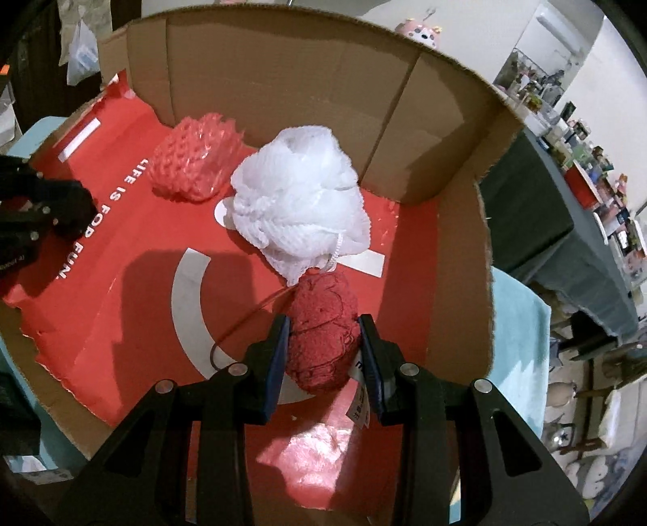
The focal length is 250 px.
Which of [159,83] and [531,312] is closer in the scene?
[159,83]

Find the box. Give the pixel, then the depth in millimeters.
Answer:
(404, 121), 154 millimeters

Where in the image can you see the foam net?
(194, 158)

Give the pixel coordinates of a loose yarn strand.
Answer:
(239, 323)

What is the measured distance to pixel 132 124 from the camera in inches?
6.90

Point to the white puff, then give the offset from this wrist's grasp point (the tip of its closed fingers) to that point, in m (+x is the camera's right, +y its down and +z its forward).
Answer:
(299, 198), offset (-0.013, -0.068, -0.001)

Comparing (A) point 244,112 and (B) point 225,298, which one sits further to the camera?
(A) point 244,112

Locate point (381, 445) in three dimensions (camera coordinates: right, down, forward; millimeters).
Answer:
(35, 109, 112)

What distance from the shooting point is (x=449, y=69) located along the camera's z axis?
0.361ft

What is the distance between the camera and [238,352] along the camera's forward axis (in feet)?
0.437

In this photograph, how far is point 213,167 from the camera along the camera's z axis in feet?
0.511

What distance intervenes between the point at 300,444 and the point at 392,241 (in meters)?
0.163

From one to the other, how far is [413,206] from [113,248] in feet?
0.835

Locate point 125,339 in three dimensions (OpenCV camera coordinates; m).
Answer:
(-0.123, 0.051, 0.115)

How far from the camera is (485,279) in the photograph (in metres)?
0.105

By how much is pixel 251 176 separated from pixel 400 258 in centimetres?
12.5

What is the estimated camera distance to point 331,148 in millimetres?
137

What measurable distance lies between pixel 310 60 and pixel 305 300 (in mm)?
159

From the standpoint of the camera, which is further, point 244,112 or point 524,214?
point 524,214

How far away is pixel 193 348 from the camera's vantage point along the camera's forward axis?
0.127 metres

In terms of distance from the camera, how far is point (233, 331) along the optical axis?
13.8cm
